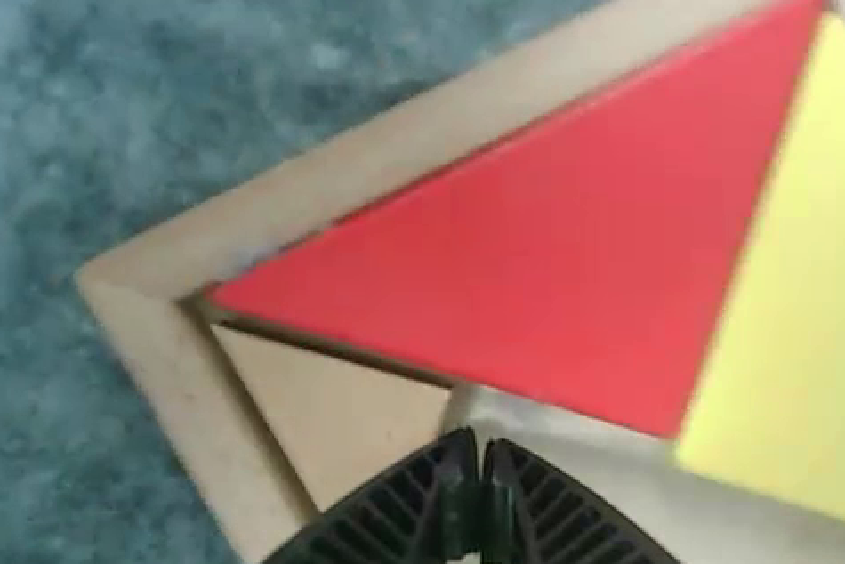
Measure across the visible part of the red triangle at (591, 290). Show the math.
Real size ≈ 5.0 cm
Opposite edges: (513, 135), (664, 434)
Size in pixels = √((664 − 513)² + (434 − 135)²) = 335 px
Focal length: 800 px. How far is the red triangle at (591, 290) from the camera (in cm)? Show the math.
Depth = focal length × real size / size in pixels = 800 × 5.0 / 335 = 11.9 cm
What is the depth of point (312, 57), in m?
0.12
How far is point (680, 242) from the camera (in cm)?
12.0
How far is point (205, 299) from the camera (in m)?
0.12
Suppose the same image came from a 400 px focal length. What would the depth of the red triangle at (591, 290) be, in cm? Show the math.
Depth = focal length × real size / size in pixels = 400 × 5.0 / 335 = 6.0 cm
